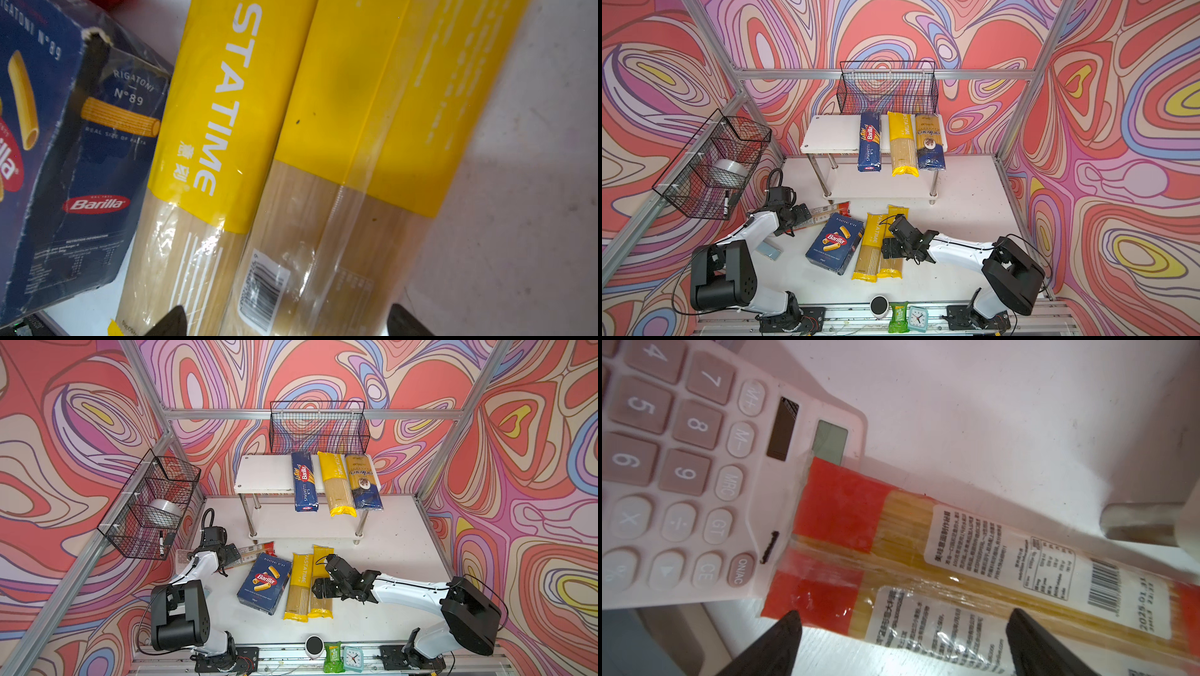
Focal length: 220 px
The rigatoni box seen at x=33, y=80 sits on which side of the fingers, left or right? Left, as far as I can tell.
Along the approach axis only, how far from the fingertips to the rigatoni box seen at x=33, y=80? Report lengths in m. That'd be 0.079 m.
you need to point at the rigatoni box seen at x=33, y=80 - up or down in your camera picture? Needs to go up.
